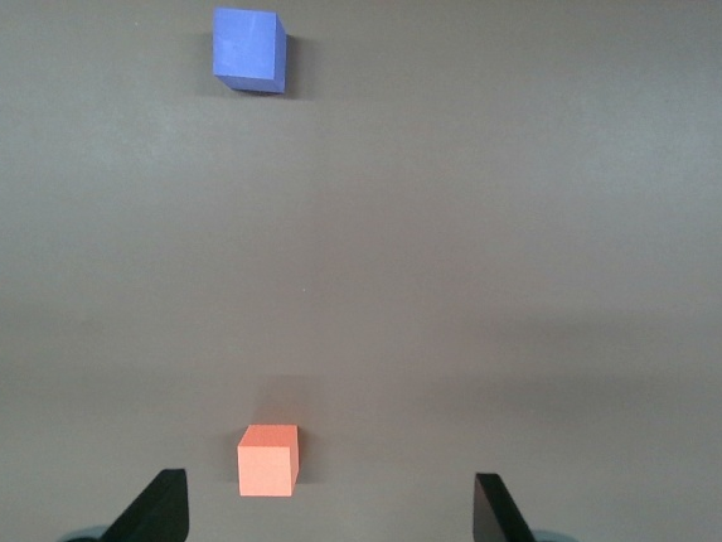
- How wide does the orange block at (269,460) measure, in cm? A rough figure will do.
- 7 cm
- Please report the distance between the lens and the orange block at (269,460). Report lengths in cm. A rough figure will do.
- 56 cm
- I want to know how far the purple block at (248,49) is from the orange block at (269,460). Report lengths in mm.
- 432 mm
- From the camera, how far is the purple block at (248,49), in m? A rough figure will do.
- 0.46 m
